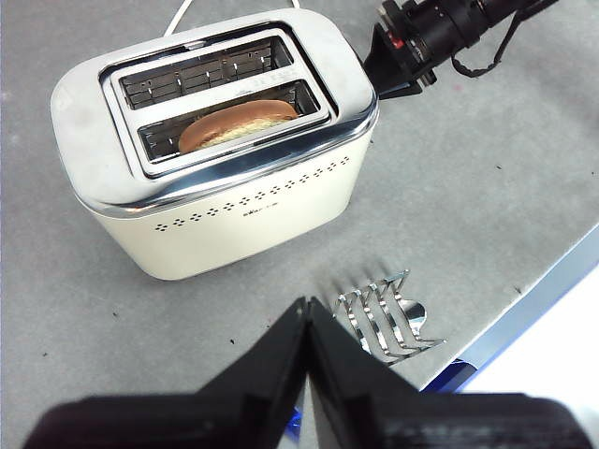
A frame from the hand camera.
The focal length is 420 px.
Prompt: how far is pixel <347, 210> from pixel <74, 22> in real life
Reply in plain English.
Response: Best guess: 18.6 inches.

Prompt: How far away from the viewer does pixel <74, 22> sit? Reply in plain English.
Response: Roughly 23.7 inches.

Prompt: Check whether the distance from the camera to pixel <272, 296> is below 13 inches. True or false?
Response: False.

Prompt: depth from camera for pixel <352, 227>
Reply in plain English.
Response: Looks like 19.6 inches.

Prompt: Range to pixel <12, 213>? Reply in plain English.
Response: 18.9 inches from the camera.

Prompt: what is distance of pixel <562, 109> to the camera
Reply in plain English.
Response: The depth is 23.2 inches.

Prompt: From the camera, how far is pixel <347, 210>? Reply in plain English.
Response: 20.0 inches.

